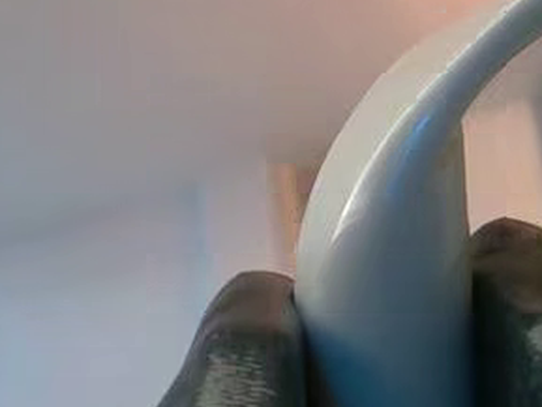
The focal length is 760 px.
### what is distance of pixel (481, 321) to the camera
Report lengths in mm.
75 millimeters

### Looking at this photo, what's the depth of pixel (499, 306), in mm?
73 millimeters

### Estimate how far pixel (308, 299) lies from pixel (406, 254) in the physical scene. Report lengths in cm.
1.1 centimeters

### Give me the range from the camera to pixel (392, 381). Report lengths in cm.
7.8 centimeters

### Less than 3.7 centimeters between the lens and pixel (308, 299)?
no

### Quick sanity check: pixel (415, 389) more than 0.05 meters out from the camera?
yes

